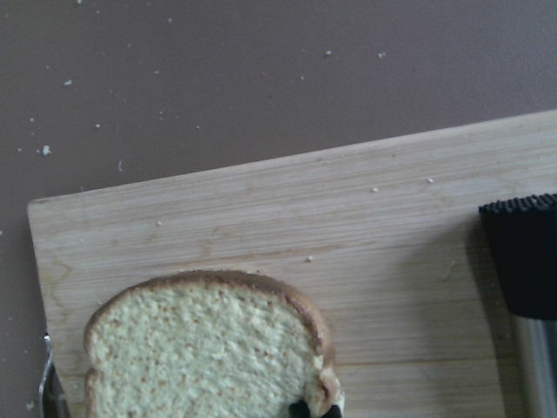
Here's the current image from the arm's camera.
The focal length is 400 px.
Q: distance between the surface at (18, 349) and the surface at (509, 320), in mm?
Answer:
240mm
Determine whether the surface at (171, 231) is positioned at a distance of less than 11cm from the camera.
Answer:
Nope
